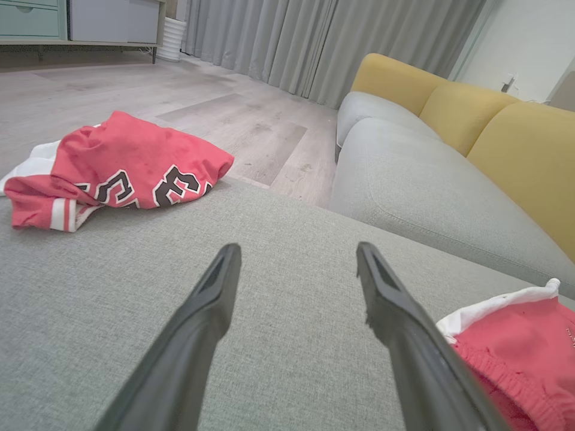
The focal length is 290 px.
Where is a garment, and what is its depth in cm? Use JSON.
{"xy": [133, 163], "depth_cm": 27.5}
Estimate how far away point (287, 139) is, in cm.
189.6
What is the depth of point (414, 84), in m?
2.50
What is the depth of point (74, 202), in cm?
23.9
